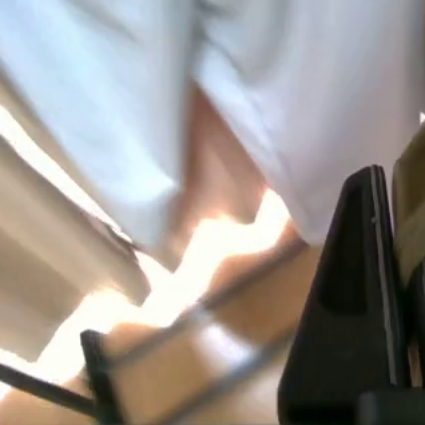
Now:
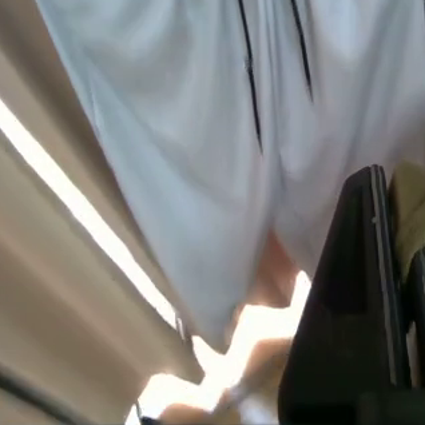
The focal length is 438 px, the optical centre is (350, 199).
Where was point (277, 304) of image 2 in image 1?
[240, 219]
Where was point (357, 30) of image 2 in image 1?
out of view
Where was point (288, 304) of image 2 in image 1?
[253, 219]
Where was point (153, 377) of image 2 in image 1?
[88, 290]
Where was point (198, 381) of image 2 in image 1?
[145, 298]
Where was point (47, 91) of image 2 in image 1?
out of view
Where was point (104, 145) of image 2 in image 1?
out of view
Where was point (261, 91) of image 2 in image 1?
out of view
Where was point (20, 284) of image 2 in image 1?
out of view
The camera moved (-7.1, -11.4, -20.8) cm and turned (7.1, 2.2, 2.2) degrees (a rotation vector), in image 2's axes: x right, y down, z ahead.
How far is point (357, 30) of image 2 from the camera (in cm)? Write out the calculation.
In image 1: out of view, so can't triangulate
Depth ≈ 41.4 cm
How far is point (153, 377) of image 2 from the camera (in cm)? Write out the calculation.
In image 1: (88, 290)
Lens distortion: small
With the camera's turn undone = (88, 290) rotated by (-7.1, -2.2, -2.2) degrees = (59, 363)
Shift in x = 59 - 153 = -94 px
Pixels from centre = 59 - 350 = -291 px
Depth = (focal length * move right - pixels from centre * move ahead) / shift = (438 * (-7.1) - (-291) * (-20.8)) / (-94) = (-3109.8 - 6052.8) / (-94) = -9162.6 / (-94) = 97.5 cm
